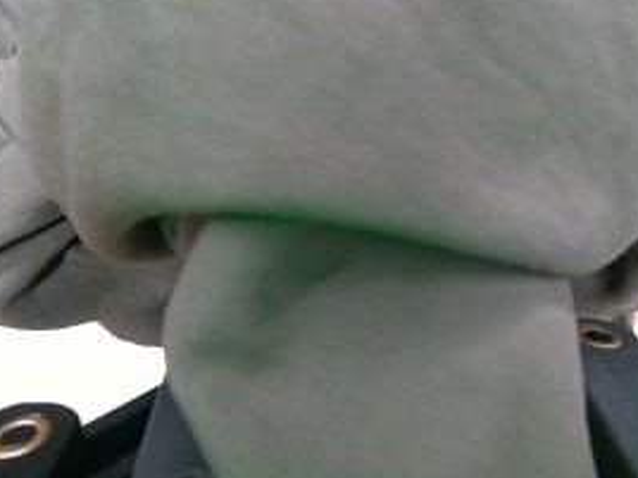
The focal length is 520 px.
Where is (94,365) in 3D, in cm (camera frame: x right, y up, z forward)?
(-10.0, -5.6, 23.3)

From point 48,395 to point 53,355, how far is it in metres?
0.017

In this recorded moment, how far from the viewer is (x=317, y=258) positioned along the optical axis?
0.063 metres

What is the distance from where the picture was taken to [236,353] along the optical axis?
2.45 inches

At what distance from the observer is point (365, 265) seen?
63 mm

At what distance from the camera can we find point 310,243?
0.063 meters

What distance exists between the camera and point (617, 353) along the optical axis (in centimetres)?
7.4

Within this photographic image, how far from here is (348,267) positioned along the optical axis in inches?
2.48

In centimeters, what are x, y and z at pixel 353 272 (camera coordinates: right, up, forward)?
(0.4, -0.4, 6.3)

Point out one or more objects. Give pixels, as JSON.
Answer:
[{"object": "crumpled olive-green cloth garment", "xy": [403, 136]}, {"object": "olive garment", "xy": [367, 146]}]

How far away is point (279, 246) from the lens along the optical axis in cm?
6.3

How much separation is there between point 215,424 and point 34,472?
21 millimetres

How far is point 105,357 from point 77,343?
1.5cm

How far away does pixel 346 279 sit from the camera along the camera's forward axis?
0.206 feet
